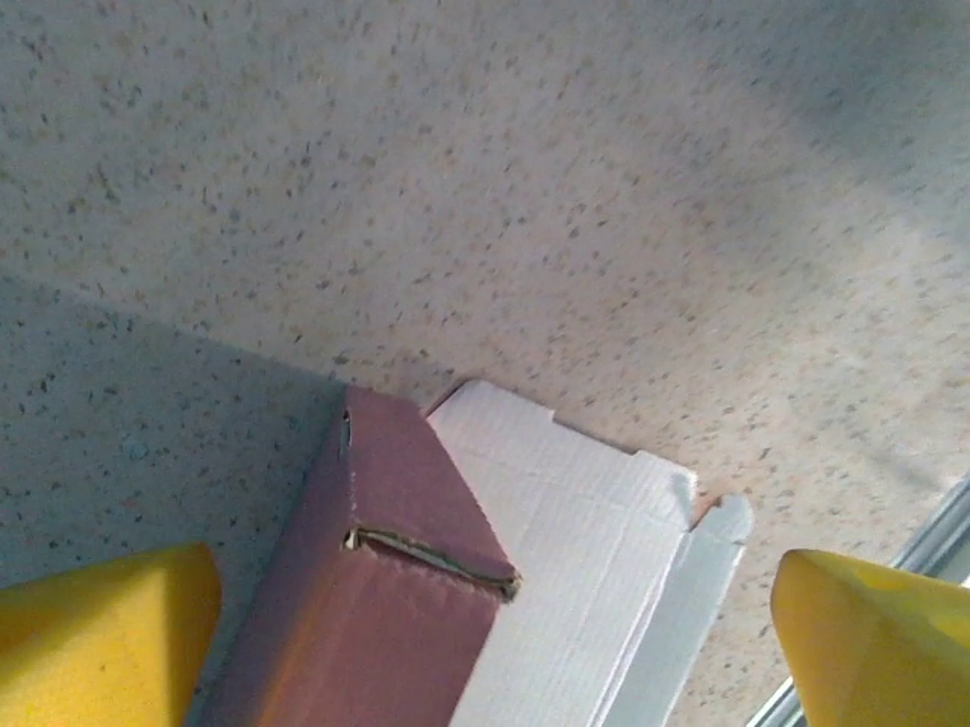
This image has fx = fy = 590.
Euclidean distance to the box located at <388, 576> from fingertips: 0.017 metres.
